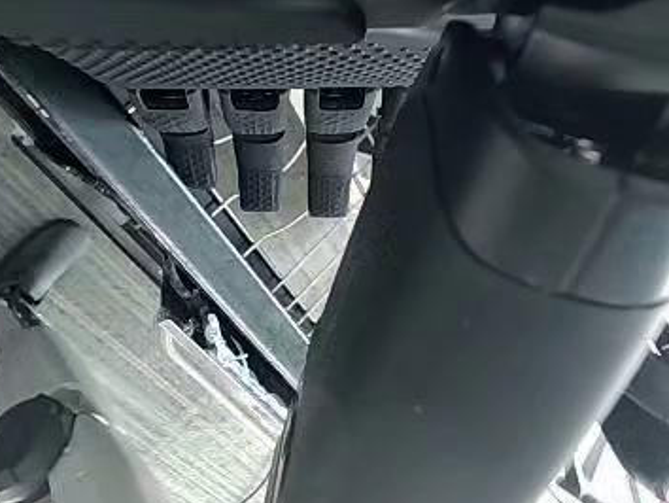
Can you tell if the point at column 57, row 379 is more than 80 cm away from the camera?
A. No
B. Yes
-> A. No
